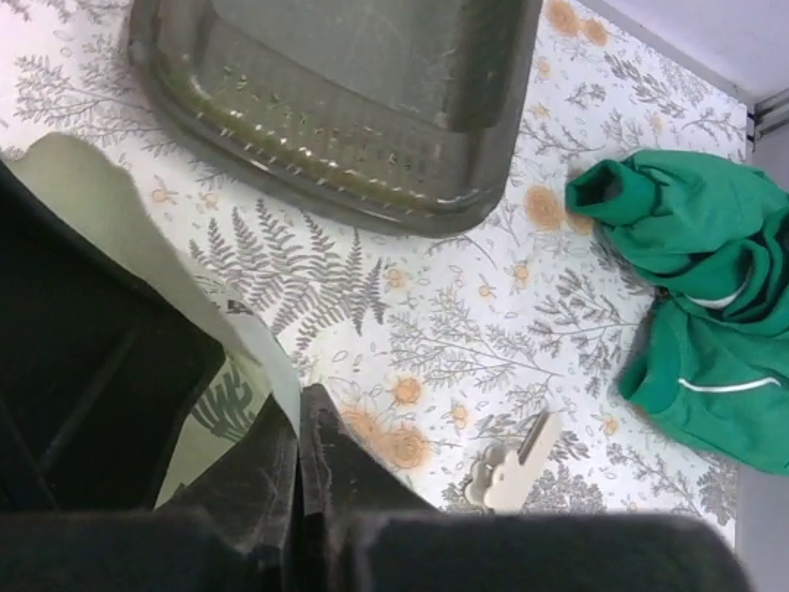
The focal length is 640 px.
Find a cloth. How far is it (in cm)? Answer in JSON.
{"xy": [776, 368], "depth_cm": 51.3}
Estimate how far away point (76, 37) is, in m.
0.402
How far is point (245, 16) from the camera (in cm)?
44.6
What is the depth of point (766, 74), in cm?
66.6
